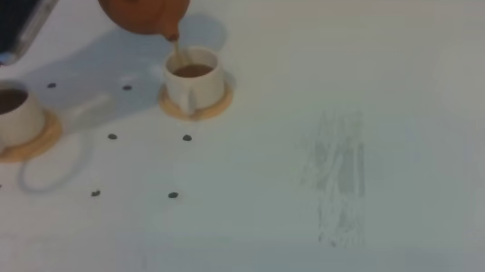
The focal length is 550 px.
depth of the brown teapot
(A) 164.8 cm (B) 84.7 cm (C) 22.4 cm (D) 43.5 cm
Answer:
D
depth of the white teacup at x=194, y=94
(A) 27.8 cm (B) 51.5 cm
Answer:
B
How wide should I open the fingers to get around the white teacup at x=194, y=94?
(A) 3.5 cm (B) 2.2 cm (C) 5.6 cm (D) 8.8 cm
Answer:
C
